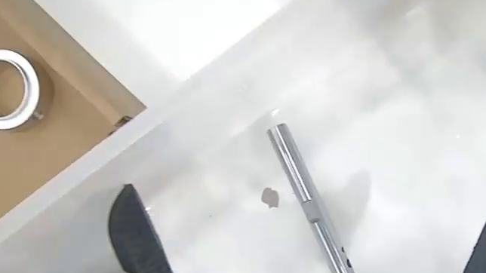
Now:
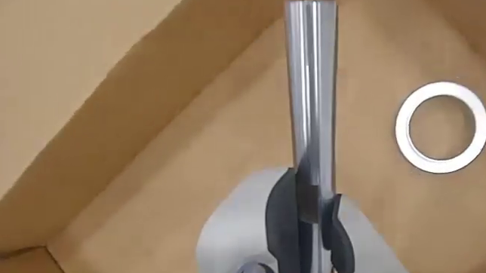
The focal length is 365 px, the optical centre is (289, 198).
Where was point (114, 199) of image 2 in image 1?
out of view
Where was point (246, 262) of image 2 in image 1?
moved
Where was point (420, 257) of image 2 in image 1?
hidden
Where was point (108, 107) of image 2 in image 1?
out of view
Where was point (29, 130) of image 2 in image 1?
out of view
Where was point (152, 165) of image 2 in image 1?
out of view
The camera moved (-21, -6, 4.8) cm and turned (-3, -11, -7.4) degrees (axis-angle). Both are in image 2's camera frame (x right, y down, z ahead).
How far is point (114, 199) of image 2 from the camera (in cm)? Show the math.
Match in image 1: out of view, so can't triangulate
Depth ≈ 25.1 cm
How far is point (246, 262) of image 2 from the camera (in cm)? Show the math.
Match in image 1: it moved, so can't triangulate
Depth ≈ 9.6 cm
